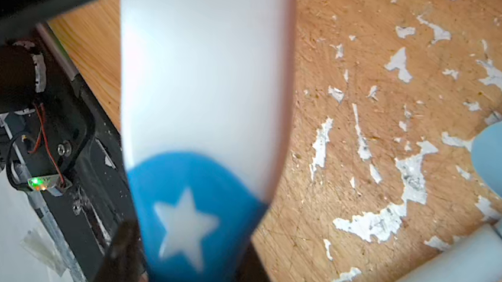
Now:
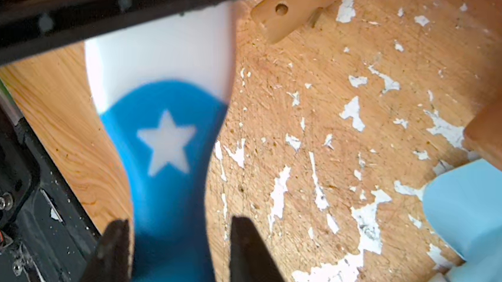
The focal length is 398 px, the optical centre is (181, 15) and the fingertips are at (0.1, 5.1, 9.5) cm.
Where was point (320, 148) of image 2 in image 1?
[363, 99]
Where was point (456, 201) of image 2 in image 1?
out of view
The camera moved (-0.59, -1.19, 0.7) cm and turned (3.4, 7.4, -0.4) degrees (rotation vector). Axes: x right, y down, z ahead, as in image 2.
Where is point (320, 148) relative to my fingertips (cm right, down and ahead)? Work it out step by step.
In image 1: (363, 99)
Lens distortion: small, but non-square pixels can throw off triangulation
Depth by eye ≈ 22.8 cm
Right of the camera ≈ 8.0 cm
Down from the camera ≈ 7.1 cm
Offset = (right, down, depth) - fingertips = (8.0, 7.1, 22.8) - (0.1, 5.1, 9.5) = (7.9, 2.0, 13.3) cm
Is that point where the fingertips would close? no
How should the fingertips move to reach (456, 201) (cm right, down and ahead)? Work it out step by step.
In image 1: out of view, so can't triangulate
Depth by eye ≈ 18.8 cm
Right of the camera ≈ 13.1 cm
Down from the camera ≈ 8.2 cm
Offset = (right, down, depth) - fingertips = (13.1, 8.2, 18.8) - (0.1, 5.1, 9.5) = (13.0, 3.1, 9.3) cm
Is that point where the fingertips would close? no
